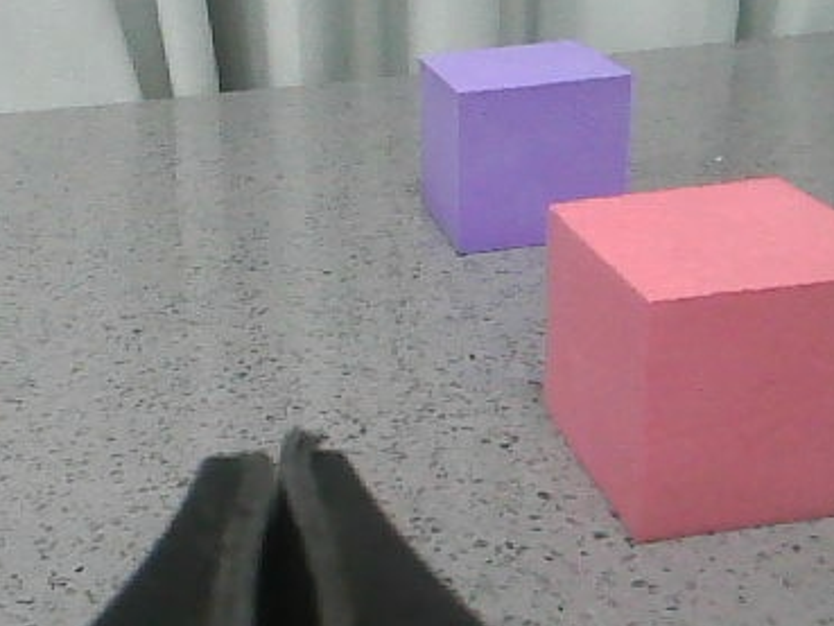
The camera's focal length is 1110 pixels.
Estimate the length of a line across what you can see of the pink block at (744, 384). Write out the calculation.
Actual size ≈ 8.0 cm
Opposite edges: (721, 185), (761, 522)
Size in pixels = √((761 − 721)² + (522 − 185)²) = 339 px
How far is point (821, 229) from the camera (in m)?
0.246
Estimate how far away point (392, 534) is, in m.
0.099
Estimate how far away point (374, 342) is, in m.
0.339
